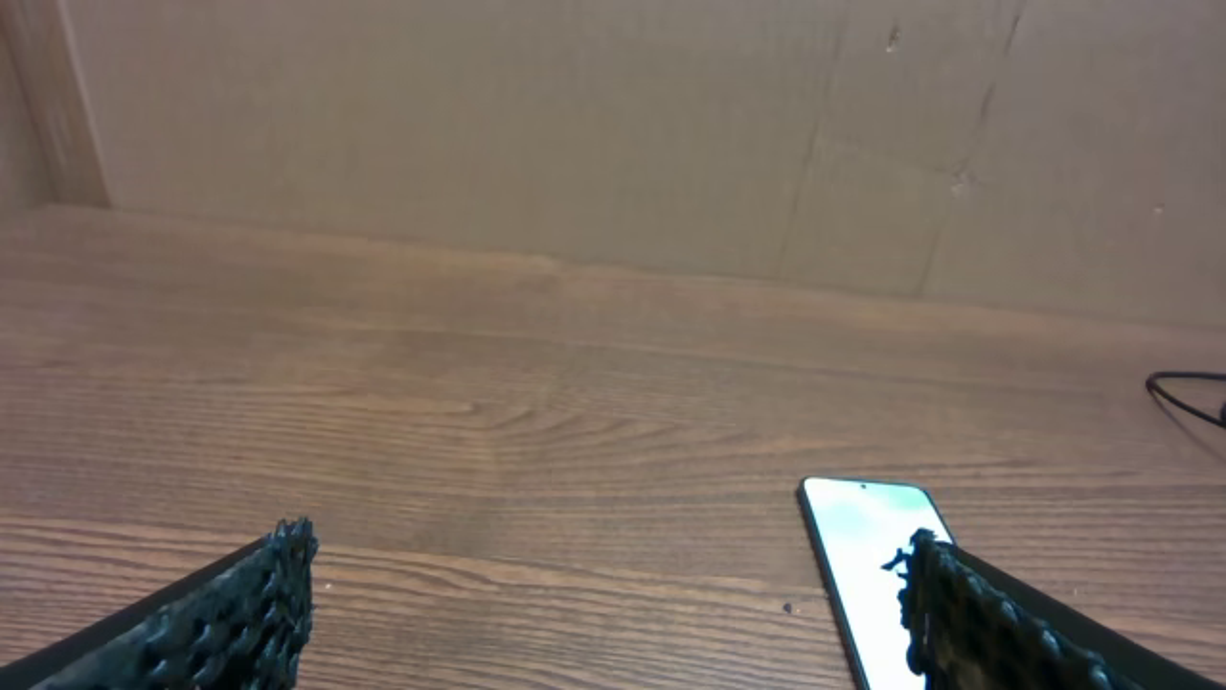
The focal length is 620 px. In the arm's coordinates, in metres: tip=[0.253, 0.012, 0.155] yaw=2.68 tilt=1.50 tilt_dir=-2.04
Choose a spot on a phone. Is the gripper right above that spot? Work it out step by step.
Phone: at (866, 514)
Spot straight below the gripper: below the image
Gap right in the image ≈ 0.159 m
Gap up in the image ≈ 0.184 m
Image right, in the arm's axes = (cos(yaw), sin(yaw)) = (cos(2.68), sin(2.68)) = (-0.895, 0.445)
Image up, in the arm's axes = (-sin(yaw), cos(yaw)) = (-0.445, -0.895)
Move = gap right × image right + gap up × image up = 0.159 × (-0.895, 0.445) + 0.184 × (-0.445, -0.895) = (-0.224, -0.094) m
New position = tip + move = (0.253, 0.012) + (-0.224, -0.094) = (0.029, -0.082) m
Distance to move = √((-0.224)² + (-0.094)²) = 0.243 m
Lined up (within 0.02 m)? 0.243 ≥ 0.02, so no
